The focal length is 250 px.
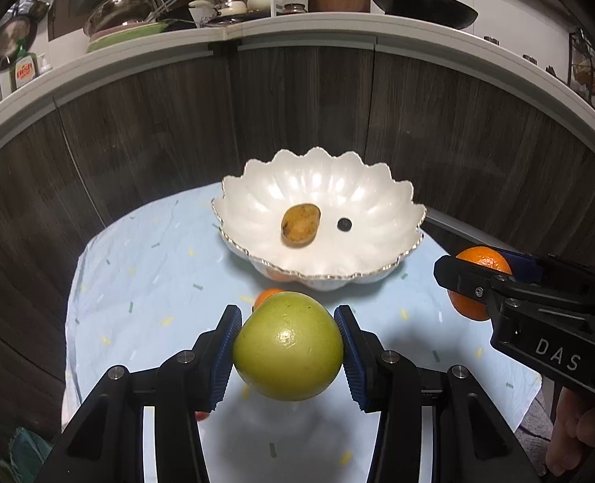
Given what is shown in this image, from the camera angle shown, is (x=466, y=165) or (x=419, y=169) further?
(x=419, y=169)

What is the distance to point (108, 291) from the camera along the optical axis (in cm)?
26.5

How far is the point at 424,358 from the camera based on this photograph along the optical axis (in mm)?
216

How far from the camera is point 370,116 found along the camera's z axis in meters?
0.438

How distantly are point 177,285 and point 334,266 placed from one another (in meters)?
0.204

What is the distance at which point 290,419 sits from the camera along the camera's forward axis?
180 millimetres

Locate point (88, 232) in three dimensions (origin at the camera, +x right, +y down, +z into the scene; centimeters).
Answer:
(-43.4, -2.3, 37.2)

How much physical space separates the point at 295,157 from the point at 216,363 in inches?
15.32

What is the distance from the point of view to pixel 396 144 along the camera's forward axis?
0.446 meters

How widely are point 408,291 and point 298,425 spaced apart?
0.201m

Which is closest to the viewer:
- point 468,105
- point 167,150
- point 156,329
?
point 156,329

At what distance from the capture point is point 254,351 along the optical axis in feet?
0.268

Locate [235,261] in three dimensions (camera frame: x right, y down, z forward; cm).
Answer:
(-8.3, 2.7, 31.9)

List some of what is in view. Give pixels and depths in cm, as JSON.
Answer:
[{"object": "white scalloped bowl", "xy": [369, 200], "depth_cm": 38.6}, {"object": "light blue cloth", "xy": [139, 280], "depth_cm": 28.6}, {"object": "green apple", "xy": [287, 345], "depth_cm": 8.2}]

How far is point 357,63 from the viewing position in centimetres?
37.4

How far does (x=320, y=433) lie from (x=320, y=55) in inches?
23.70

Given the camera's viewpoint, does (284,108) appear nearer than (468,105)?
No

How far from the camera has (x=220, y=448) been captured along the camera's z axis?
15.3 centimetres
